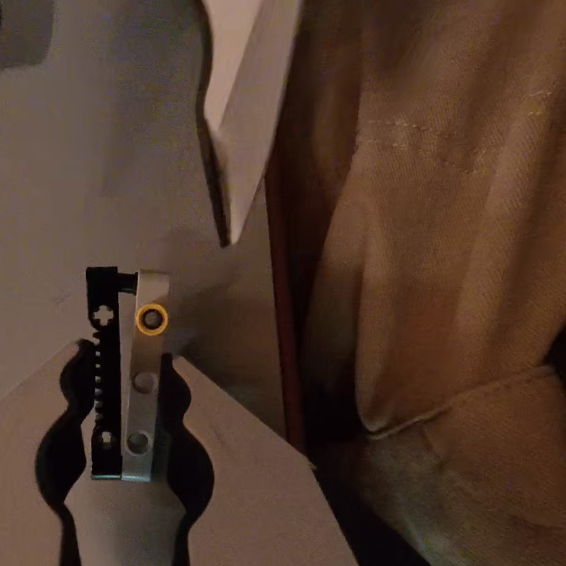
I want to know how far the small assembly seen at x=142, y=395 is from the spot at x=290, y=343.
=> 4.3 centimetres.
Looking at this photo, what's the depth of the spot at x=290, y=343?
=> 15.0 centimetres.
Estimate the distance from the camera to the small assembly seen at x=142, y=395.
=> 12.8 centimetres.
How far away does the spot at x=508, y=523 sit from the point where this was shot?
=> 12.9 centimetres.
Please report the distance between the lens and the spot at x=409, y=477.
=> 13.9 centimetres.
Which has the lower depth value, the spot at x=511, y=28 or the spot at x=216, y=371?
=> The spot at x=216, y=371.
